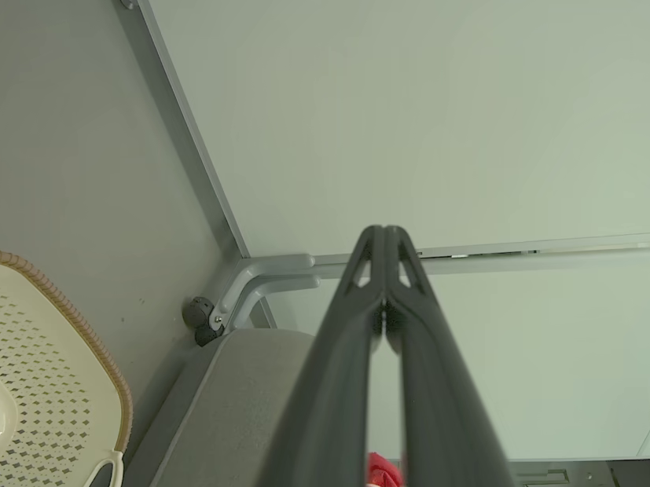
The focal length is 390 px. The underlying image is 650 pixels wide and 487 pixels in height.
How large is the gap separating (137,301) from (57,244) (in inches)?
7.22

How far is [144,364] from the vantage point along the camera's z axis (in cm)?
74.2

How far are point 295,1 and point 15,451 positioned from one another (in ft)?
2.39

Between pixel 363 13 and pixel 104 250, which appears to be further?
pixel 104 250

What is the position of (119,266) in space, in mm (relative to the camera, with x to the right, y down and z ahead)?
(-347, 38, 696)

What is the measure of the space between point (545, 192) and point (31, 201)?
87.6 centimetres

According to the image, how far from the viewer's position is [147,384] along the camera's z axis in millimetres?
748

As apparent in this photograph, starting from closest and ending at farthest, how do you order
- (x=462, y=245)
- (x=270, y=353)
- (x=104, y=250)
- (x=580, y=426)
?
1. (x=104, y=250)
2. (x=270, y=353)
3. (x=462, y=245)
4. (x=580, y=426)

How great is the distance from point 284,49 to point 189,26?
16.8 cm

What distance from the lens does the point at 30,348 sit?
46.5cm

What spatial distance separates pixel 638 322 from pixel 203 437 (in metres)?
1.02

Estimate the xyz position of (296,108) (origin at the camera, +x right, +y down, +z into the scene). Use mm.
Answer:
(-53, -258, 731)

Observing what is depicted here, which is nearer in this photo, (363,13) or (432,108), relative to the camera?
(363,13)

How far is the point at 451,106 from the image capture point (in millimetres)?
674

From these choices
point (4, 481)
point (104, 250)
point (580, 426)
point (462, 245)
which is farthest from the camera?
point (580, 426)

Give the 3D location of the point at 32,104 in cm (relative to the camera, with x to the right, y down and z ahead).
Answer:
(-40.4, -19.4, 55.5)

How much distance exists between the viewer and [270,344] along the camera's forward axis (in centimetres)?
76.2

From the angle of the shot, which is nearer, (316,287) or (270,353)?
(270,353)

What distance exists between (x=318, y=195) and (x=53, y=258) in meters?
0.47

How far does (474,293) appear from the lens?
3.069ft

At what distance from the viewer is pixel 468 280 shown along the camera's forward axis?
91.7cm

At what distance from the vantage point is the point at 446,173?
761mm

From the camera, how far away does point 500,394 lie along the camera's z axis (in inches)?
46.01
